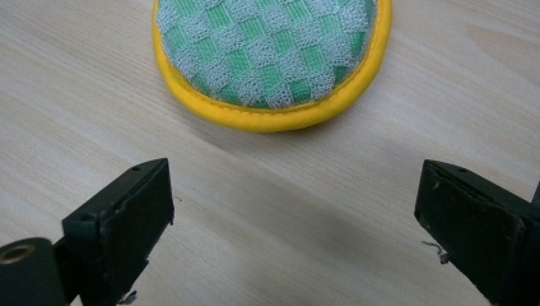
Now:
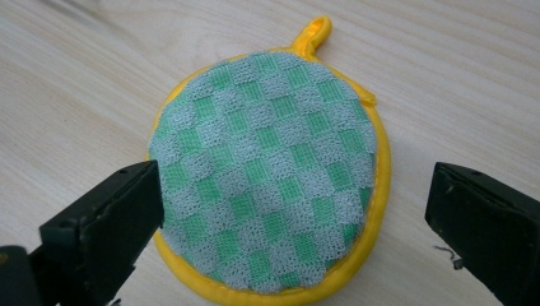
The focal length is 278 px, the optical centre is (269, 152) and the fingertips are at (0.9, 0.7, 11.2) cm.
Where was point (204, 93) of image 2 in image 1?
out of view
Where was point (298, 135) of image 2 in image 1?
out of view
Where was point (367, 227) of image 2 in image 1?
[370, 55]
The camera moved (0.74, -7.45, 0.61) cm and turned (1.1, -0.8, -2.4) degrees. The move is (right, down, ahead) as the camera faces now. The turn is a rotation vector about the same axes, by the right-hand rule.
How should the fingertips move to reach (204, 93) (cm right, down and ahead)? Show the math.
Match in image 1: out of view, so can't triangulate
Depth by eye ≈ 12.2 cm
Right of the camera = (x − centre x) × depth / focal length = (204 − 269) × 12.2 / 278 = -2.9 cm
Down from the camera = (y − centre y) × depth / focal length = (93 − 152) × 12.2 / 278 = -2.6 cm
From the fingertips = (right, down, depth) − fingertips = (-2.9, -2.6, 12.2) − (0.9, 0.7, 11.2) = (-3.8, -3.3, 1.0) cm
If I closed now, would that point be between the fingertips? no
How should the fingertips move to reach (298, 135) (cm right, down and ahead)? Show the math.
Match in image 1: out of view, so can't triangulate
Depth by eye ≈ 11.8 cm
Right of the camera = (x − centre x) × depth / focal length = (298 − 269) × 11.8 / 278 = 1.2 cm
Down from the camera = (y − centre y) × depth / focal length = (135 − 152) × 11.8 / 278 = -0.7 cm
From the fingertips = (right, down, depth) − fingertips = (1.2, -0.7, 11.8) − (0.9, 0.7, 11.2) = (0.3, -1.4, 0.6) cm
If I closed now, would that point be between the fingertips? maybe
